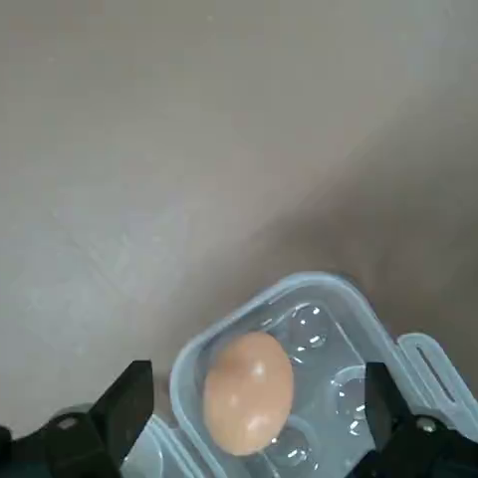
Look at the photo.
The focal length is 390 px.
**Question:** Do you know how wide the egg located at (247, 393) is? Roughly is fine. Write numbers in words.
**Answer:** four centimetres

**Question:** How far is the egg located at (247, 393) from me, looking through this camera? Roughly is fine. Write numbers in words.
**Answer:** eighteen centimetres

